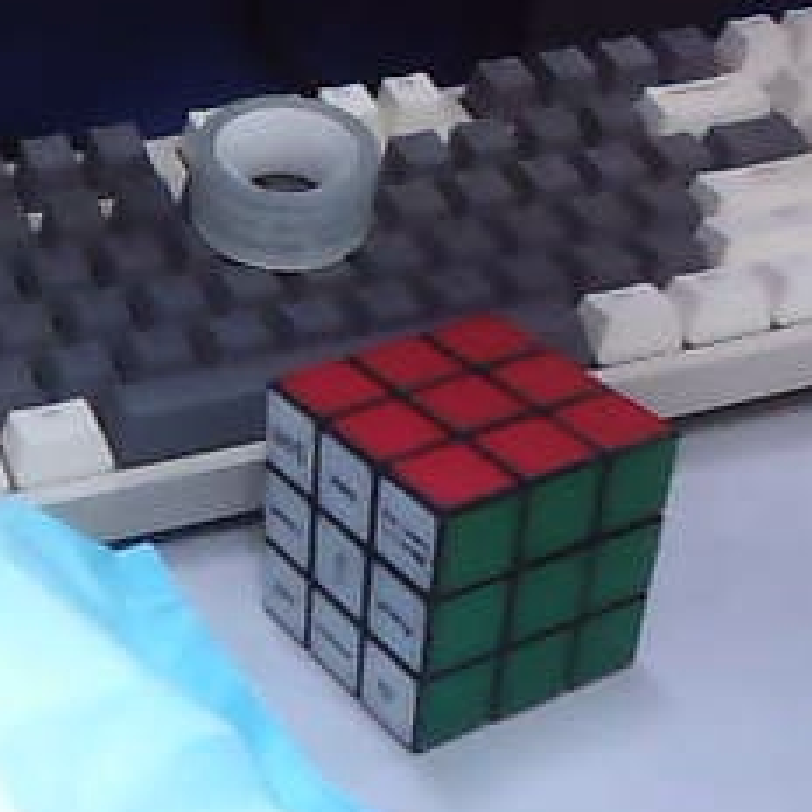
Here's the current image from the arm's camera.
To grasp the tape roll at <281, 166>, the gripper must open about 0.046 meters.
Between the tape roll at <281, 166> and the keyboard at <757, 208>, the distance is 0.122 meters.
